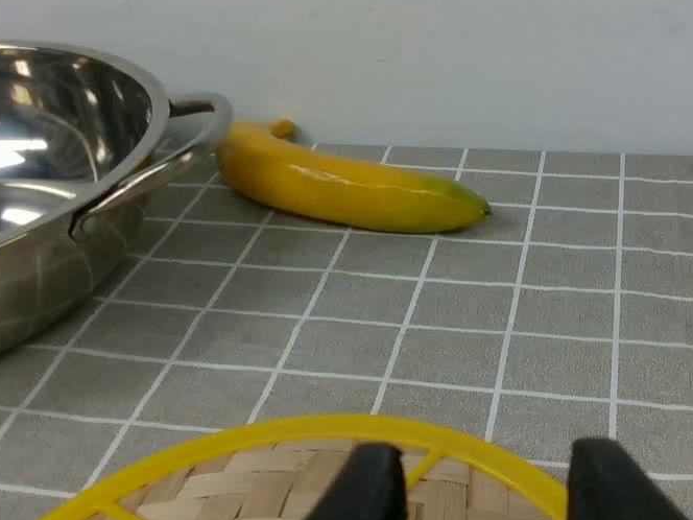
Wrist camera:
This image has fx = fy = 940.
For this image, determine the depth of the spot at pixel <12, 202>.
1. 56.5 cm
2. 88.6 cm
1
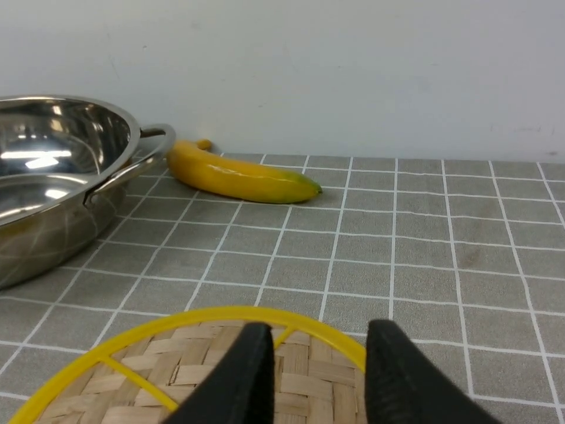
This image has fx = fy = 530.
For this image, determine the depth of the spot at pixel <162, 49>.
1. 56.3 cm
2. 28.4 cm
1
